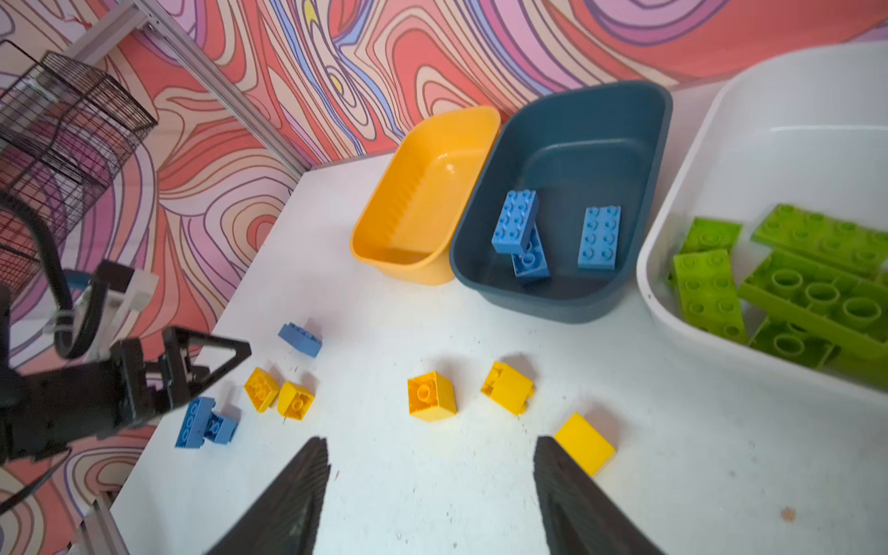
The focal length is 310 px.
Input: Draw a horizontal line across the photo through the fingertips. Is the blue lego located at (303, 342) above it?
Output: Yes.
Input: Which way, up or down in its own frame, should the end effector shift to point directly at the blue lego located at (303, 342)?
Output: In the end effector's frame, the vertical direction toward the blue lego located at (303, 342) is down.
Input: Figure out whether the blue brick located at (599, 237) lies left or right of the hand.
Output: To bring the tool in line with the blue brick located at (599, 237), nudge it right.
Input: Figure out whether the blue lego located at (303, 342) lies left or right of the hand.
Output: To bring the tool in line with the blue lego located at (303, 342), nudge it left.
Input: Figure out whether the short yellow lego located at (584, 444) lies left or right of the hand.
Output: To bring the tool in line with the short yellow lego located at (584, 444), nudge it right.
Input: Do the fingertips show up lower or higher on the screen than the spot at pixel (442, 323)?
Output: The fingertips are lower in the photo.
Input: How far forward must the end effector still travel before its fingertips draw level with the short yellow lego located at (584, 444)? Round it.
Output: Ignoring sideways offset, the short yellow lego located at (584, 444) is ahead of the fingertips along the gripper's axis by 3 in.
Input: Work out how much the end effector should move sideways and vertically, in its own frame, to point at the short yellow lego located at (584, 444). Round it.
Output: The alignment correction needed for the short yellow lego located at (584, 444) in the end effector's frame is 5 in to the right and 4 in down.
